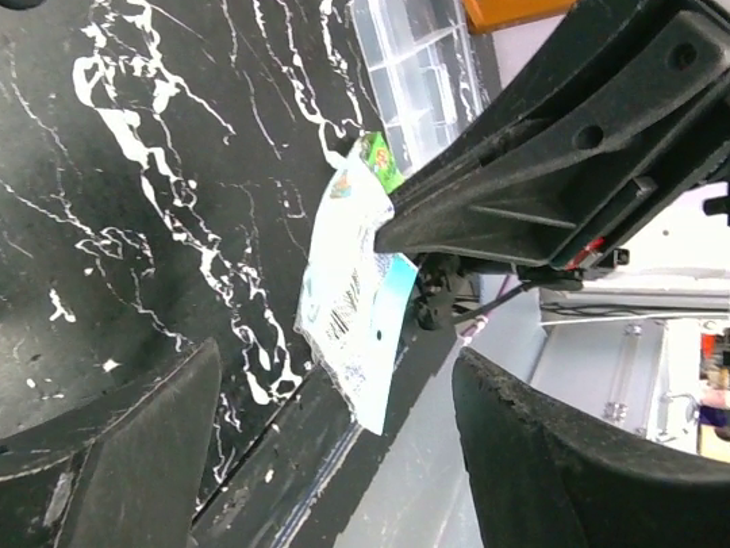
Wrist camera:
The camera sees the spot at (383, 524) at a depth of 43.2 centimeters.
Seen from the camera, the spot at (625, 91) lies at a depth of 17.3 centimeters.
The distance separating the spot at (383, 524) and the spot at (680, 529) is roughly 42.3 centimeters.
The spot at (717, 171) is at a depth of 22.3 centimeters.
The distance between the lens and the spot at (692, 343) is 81.2 centimeters.
